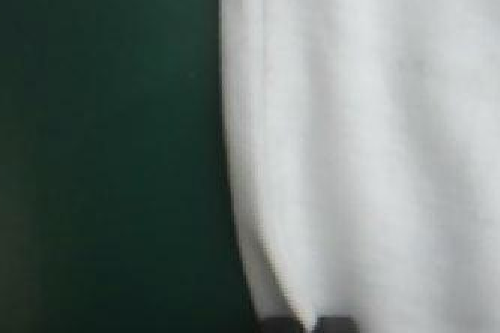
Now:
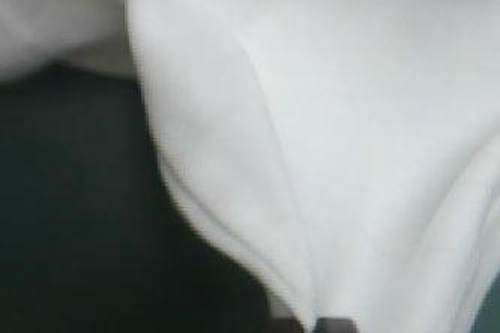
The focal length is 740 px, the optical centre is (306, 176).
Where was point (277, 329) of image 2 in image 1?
on the gripper
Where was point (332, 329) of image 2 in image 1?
on the gripper
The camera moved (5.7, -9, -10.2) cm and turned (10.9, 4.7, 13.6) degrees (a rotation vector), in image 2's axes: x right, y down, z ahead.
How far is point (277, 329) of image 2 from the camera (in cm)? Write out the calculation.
Match in image 1: it moves with the camera, so can't triangulate
Depth by eye ≈ 11.0 cm
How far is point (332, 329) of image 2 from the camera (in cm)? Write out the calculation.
Match in image 1: it moves with the camera, so can't triangulate
Depth by eye ≈ 11.0 cm
